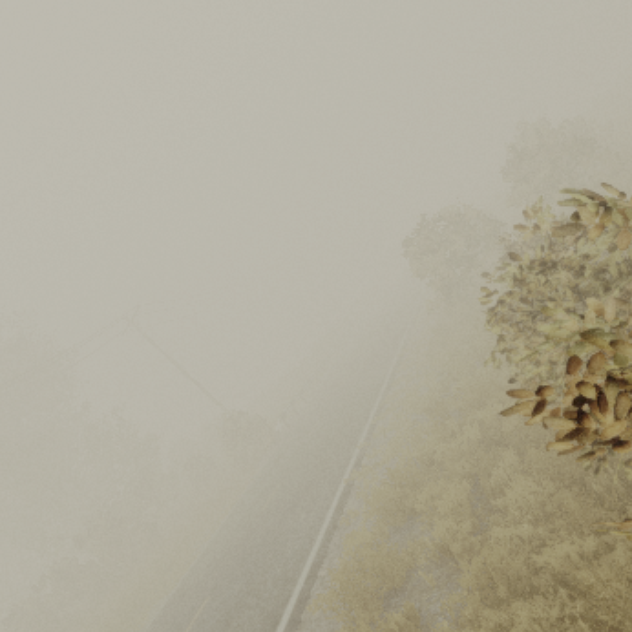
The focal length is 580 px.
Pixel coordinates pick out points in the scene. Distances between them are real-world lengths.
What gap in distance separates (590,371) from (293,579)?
918 centimetres

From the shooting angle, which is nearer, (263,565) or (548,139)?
(263,565)

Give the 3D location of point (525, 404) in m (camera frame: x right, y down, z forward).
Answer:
(0.88, 0.41, 2.64)

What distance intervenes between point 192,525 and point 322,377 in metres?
18.7

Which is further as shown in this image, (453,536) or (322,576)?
(322,576)

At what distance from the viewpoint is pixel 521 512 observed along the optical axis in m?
7.29

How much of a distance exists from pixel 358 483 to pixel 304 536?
196 cm

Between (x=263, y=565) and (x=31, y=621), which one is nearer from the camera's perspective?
(x=263, y=565)

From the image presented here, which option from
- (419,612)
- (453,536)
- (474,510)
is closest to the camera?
(419,612)

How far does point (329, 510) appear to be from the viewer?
12576 millimetres

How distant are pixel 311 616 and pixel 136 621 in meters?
10.7

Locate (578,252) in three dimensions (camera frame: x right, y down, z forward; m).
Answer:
(2.21, -0.47, 5.61)

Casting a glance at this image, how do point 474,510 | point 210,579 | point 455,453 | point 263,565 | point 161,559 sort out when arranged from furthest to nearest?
point 161,559 → point 210,579 → point 263,565 → point 455,453 → point 474,510

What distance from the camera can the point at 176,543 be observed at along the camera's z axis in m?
23.0

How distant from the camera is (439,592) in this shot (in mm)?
7100

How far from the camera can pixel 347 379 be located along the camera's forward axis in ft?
92.6

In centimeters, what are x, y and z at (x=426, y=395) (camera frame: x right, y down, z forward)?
(252, 199, 1419)

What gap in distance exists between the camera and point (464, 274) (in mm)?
21426
